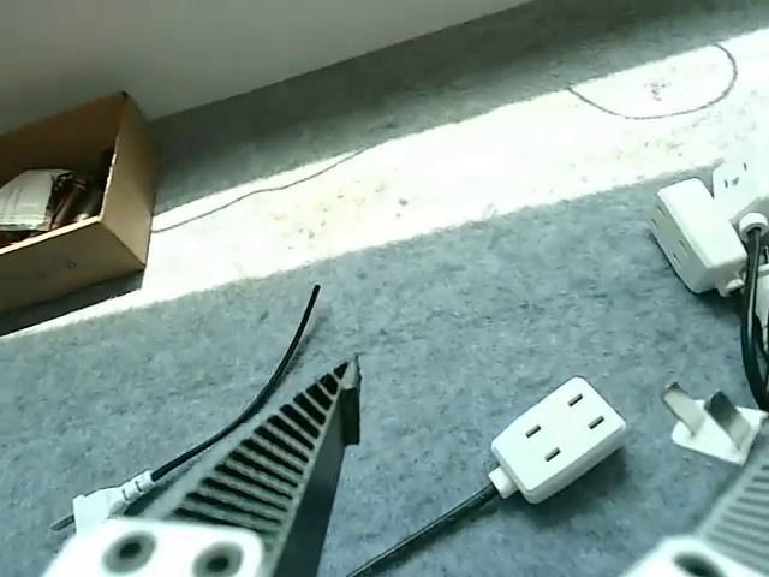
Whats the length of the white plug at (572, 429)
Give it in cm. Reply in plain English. My estimate is 5.7 cm.
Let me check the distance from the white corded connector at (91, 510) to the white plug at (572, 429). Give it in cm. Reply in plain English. Just about 22.9 cm.
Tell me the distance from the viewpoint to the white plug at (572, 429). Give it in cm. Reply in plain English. Roughly 22.1 cm.
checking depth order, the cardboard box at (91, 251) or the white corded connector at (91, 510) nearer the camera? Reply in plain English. The white corded connector is closer.
